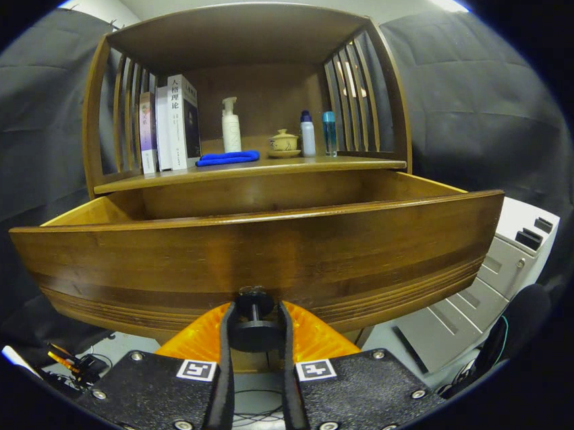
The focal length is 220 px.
[request] Out of the surface at (218, 280) and the cabinet seen at (251, 63), which one is the farther away?
[reply] the cabinet seen at (251, 63)
[request] How far from the camera would you say the surface at (111, 306) is, in cm?
[reply] ~13.6cm
[request] What depth would a depth sensor at the camera report for the surface at (303, 295), in cm?
[reply] ~15.1cm
[request] The surface at (172, 332) and the surface at (98, 112): which is further from the camera?
[reply] the surface at (98, 112)
[request] Tell me the distance from the camera to the surface at (174, 176). (in cm)
[reply] ~27.7cm
[request] Quick one: depth of the surface at (401, 334), in cm?
[reply] ~73.3cm
